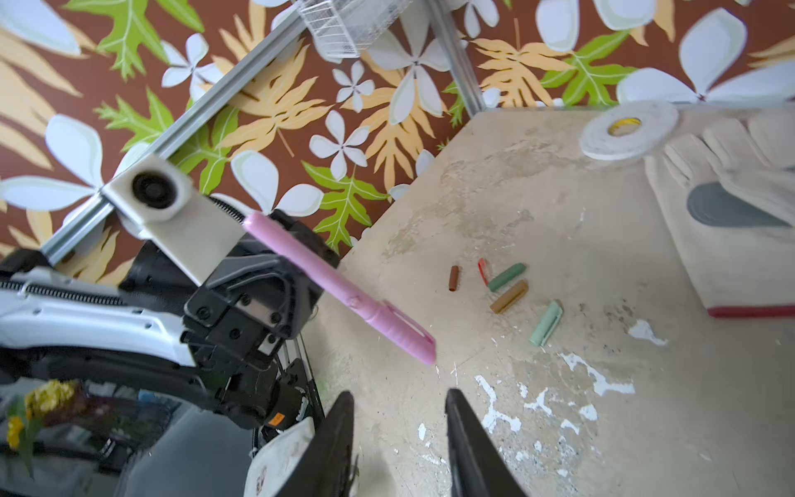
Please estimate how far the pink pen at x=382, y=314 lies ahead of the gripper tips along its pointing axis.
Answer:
About 66 mm along the axis.
